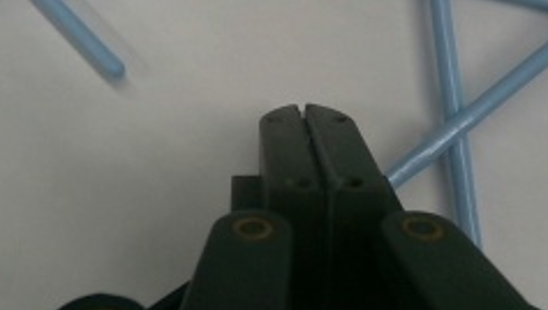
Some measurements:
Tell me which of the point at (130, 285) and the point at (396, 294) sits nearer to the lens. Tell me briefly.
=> the point at (396, 294)
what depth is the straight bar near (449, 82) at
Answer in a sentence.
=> Its depth is about 119 millimeters.
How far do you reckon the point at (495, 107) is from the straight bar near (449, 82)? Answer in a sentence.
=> I get 13 millimeters.
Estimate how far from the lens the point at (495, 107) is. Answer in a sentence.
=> I'd estimate 120 millimeters.
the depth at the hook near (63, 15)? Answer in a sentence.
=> It's 114 millimeters away.
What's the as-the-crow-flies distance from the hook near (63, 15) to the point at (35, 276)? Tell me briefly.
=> Approximately 60 millimeters.
